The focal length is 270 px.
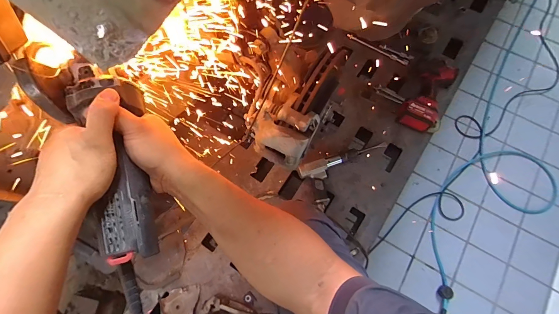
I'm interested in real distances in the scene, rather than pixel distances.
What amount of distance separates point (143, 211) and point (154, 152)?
2.82 inches

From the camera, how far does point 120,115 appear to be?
0.298 metres

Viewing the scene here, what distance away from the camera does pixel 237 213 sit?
0.338 meters

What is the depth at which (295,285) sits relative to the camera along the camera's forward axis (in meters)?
0.343

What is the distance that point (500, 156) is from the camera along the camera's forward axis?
184.4cm

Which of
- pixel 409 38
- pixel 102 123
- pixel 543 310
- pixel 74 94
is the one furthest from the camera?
pixel 543 310

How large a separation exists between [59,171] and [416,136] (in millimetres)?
1082

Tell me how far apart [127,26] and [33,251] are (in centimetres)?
21.1

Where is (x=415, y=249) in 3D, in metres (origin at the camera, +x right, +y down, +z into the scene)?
(0.749, 0.511, 1.504)

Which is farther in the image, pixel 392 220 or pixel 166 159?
pixel 392 220

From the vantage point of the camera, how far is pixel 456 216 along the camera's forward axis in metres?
1.583

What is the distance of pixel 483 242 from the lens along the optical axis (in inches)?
60.92

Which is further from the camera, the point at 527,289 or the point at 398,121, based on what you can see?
the point at 527,289

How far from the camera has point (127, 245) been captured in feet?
0.964

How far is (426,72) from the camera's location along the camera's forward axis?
1145mm

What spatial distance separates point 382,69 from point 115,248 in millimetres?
1211

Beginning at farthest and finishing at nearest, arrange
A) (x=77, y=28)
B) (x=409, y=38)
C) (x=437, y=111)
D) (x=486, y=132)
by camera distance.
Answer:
(x=486, y=132)
(x=409, y=38)
(x=437, y=111)
(x=77, y=28)

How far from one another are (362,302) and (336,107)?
890 mm

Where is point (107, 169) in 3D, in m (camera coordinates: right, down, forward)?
(-0.177, 0.013, 0.280)

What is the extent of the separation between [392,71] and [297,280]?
3.619 ft

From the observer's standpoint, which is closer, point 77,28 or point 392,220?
point 77,28

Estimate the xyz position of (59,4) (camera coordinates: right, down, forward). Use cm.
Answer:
(-10.3, -7.1, 12.7)

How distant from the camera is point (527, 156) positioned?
1850mm
